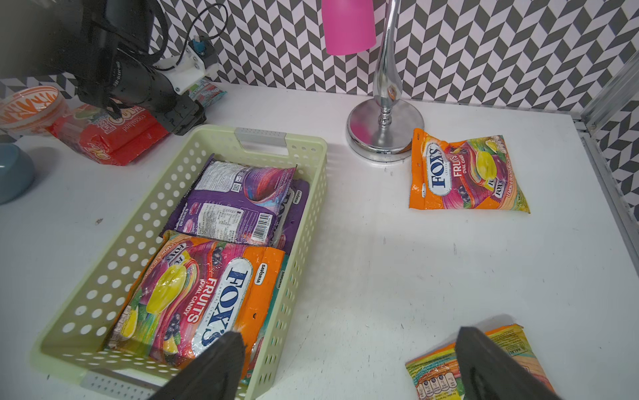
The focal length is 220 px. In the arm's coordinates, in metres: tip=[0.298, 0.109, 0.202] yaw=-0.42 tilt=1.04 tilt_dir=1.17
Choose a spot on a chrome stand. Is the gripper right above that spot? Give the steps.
Chrome stand: at (384, 132)
Where the gripper would land: (346, 354)
Gap right in the image ≈ 0.080 m
Gap up in the image ≈ 0.329 m
Image right, in the arm's axes = (cos(yaw), sin(yaw)) = (cos(-0.42), sin(-0.42)) = (0.913, -0.408)
Image up, in the arm's axes = (-sin(yaw), cos(yaw)) = (0.408, 0.913)
Move = gap right × image right + gap up × image up = 0.080 × (0.913, -0.408) + 0.329 × (0.408, 0.913) = (0.207, 0.268) m
New position = tip + move = (0.298, 0.109) + (0.207, 0.268) = (0.505, 0.377) m
Distance to move = √(0.207² + 0.268²) = 0.339 m
Lined up (within 0.02 m)? 0.339 ≥ 0.02, so no
